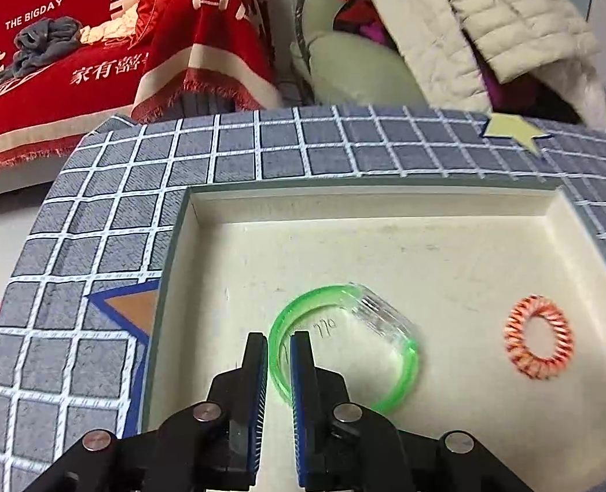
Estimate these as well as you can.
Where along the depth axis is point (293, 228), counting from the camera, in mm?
240 millimetres
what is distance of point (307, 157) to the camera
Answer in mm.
299 millimetres
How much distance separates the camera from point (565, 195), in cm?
23.1 centimetres
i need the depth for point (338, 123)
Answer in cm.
33.4 centimetres
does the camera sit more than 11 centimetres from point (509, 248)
yes
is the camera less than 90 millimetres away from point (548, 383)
no
